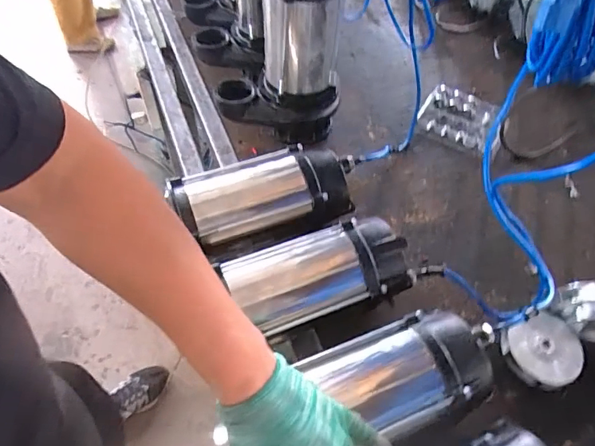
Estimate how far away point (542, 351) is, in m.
0.566
